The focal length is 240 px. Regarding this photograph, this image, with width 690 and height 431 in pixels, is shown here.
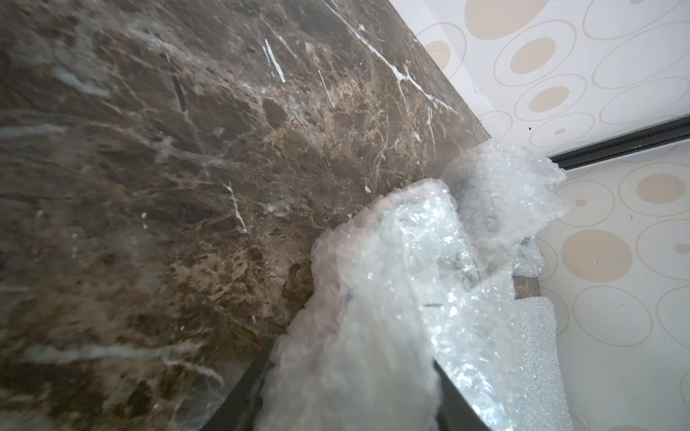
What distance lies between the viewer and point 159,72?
0.11 m

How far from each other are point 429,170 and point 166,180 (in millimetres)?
246

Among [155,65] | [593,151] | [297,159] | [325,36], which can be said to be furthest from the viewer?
[593,151]

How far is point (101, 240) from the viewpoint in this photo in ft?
0.28

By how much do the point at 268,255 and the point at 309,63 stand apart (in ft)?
0.44

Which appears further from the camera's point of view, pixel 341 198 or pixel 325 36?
pixel 325 36

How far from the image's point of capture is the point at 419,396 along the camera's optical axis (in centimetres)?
6.8

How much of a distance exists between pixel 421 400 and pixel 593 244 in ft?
2.26

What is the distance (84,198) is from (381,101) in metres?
0.22

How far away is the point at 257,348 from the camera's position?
0.12 metres

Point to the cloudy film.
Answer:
[392,283]

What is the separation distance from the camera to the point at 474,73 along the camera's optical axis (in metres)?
0.42

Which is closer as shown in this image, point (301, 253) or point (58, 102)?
point (58, 102)

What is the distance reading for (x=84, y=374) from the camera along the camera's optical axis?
78 mm

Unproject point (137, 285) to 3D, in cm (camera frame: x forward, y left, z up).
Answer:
(9.1, 7.7, -2.5)

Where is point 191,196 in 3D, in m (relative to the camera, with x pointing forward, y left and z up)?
(0.109, 0.068, 0.008)

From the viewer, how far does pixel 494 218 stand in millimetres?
195

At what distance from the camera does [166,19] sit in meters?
0.12
